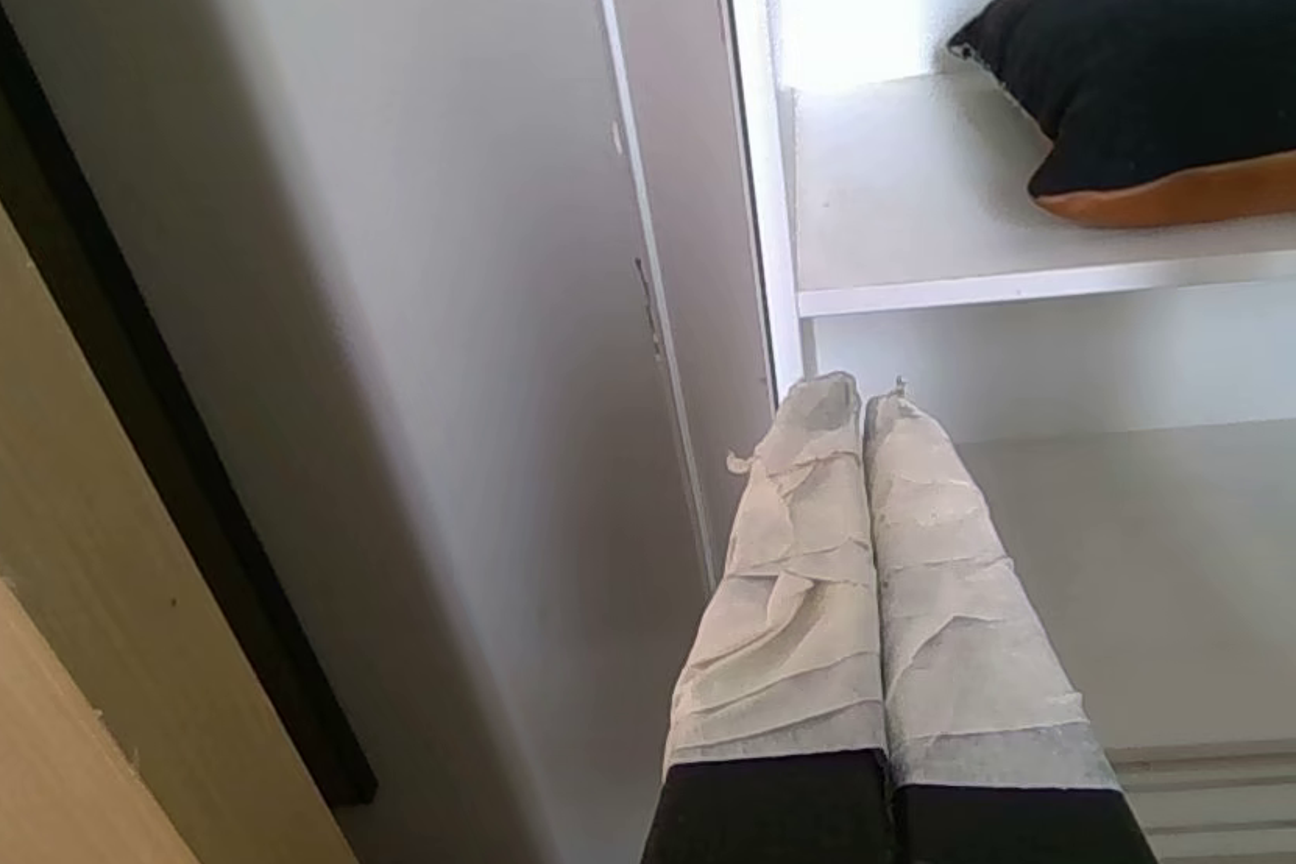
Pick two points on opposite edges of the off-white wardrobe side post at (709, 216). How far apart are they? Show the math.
Physical size ≈ 3.8 cm
Endpoints: (652, 226), (749, 210)
Apparent size = √((749 − 652)² + (226 − 210)²) = 98 px
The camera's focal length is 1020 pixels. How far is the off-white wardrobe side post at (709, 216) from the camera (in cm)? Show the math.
Distance from the camera = focal length × physical size / apparent size = 1020 × 3.8 / 98 = 39.6 cm
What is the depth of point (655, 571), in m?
0.511
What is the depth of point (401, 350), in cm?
43.2
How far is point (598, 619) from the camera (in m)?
0.533
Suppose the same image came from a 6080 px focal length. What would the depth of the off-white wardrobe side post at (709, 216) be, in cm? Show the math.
Distance from the camera = focal length × physical size / apparent size = 6080 × 3.8 / 98 = 235.8 cm
